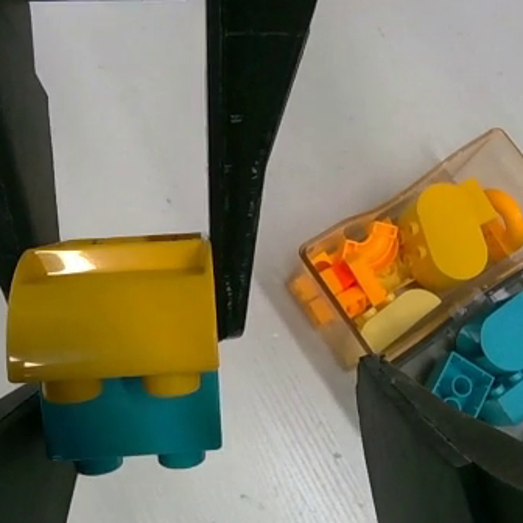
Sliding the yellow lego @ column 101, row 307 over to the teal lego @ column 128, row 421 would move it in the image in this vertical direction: down.
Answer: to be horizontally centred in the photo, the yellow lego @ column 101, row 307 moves right.
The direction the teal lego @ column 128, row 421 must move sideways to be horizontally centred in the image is right.
